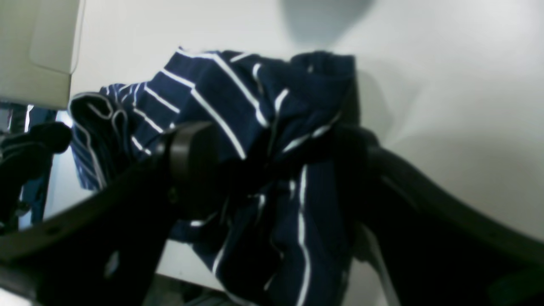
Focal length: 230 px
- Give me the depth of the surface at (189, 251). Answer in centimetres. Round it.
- I'd estimate 21cm.
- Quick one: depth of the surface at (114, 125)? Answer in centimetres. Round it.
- About 24cm from the camera.
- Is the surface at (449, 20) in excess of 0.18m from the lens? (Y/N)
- N
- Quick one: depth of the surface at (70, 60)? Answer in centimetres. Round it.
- Roughly 60cm from the viewpoint.
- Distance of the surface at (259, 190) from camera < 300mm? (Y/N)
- Y
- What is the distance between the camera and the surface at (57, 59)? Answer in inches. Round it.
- 23in from the camera.
